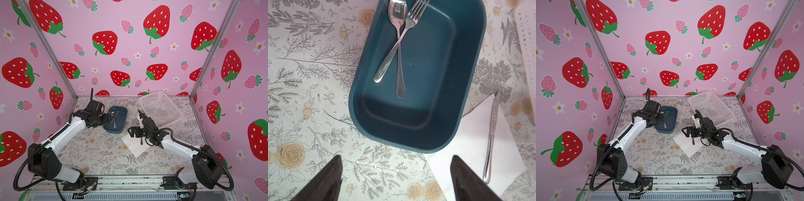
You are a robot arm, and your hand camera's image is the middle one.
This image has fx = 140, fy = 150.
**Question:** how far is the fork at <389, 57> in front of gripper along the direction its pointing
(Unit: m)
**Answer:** 0.174 meters

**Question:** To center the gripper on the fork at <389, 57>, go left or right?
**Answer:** left

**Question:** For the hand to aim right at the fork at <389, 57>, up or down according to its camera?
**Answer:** up

